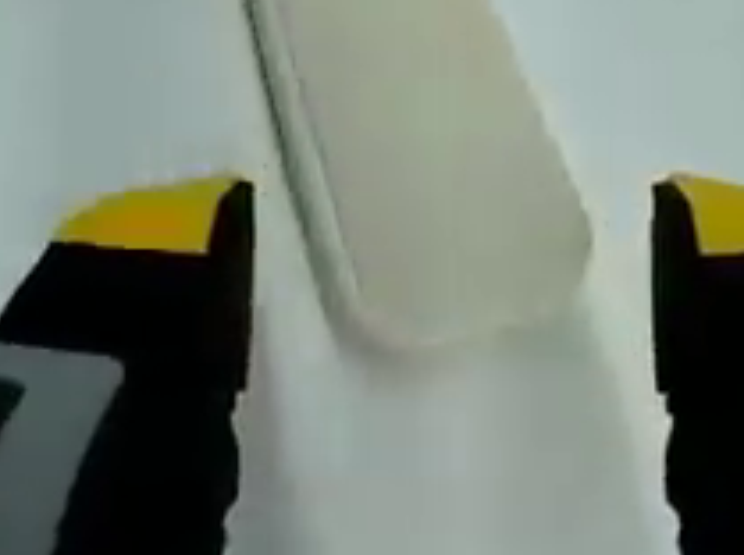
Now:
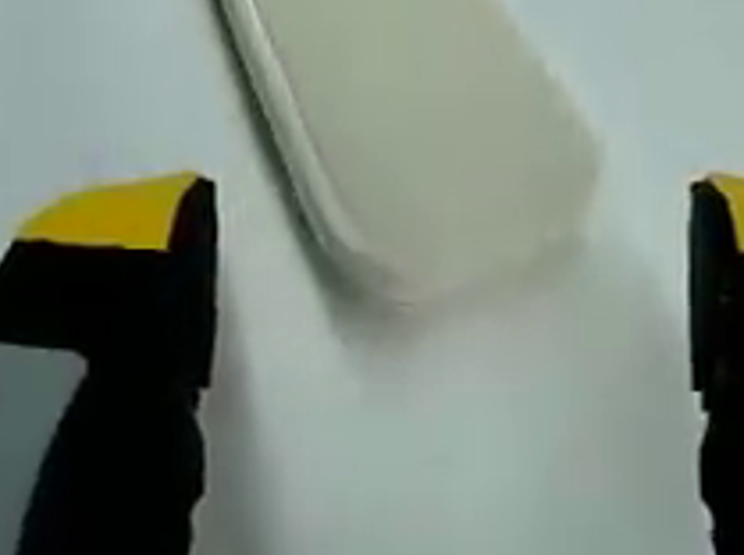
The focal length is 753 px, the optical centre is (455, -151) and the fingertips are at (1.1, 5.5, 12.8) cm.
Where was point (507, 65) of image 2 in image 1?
[509, 127]
